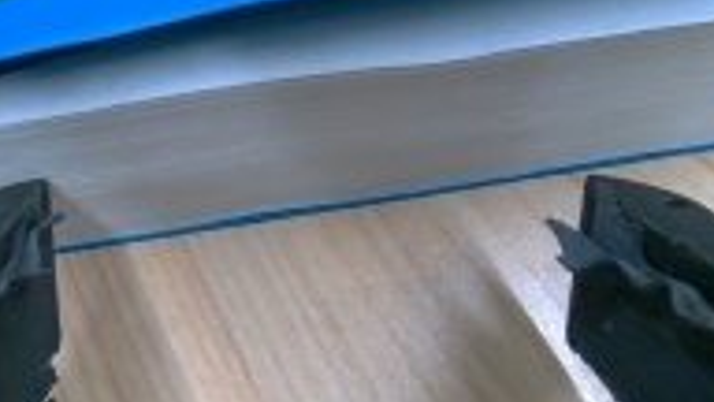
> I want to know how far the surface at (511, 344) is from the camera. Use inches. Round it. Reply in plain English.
Roughly 5 inches.
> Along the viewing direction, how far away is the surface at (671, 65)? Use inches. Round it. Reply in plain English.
Looks like 5 inches.
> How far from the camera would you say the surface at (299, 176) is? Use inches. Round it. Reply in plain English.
It's about 5 inches away.
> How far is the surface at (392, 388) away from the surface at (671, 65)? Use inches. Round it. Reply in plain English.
I get 2 inches.
